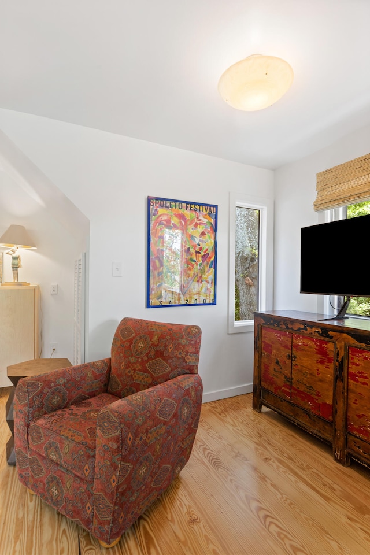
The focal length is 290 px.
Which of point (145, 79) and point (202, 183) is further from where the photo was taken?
point (202, 183)

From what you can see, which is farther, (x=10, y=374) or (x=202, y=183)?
(x=202, y=183)

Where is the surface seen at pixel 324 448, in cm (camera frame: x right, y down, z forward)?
(100, 123, 205)

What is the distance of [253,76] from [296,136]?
117 cm

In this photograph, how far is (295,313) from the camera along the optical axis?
2.52 metres

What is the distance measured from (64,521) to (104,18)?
7.90 ft

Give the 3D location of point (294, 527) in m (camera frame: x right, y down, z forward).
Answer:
(0.53, 1.21, 1.39)

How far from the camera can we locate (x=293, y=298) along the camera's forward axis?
295cm

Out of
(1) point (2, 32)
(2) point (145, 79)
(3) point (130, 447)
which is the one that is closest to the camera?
(3) point (130, 447)

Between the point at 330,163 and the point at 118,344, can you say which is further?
the point at 330,163

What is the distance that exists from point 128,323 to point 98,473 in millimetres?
967

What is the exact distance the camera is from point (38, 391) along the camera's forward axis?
151 centimetres

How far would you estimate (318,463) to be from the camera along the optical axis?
188 centimetres

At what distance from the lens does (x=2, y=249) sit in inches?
121

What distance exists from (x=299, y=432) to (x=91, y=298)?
6.50 ft

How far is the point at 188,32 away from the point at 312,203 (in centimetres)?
187

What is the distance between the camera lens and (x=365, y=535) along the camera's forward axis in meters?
1.35

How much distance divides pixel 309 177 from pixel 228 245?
1010 millimetres

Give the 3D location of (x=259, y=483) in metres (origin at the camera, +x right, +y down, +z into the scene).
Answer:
(0.44, 1.22, 1.69)

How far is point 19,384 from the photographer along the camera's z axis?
58.6 inches

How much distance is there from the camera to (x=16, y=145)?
2090 mm

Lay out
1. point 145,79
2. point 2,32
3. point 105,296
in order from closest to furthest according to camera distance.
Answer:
point 2,32
point 145,79
point 105,296

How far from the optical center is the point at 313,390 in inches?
81.7
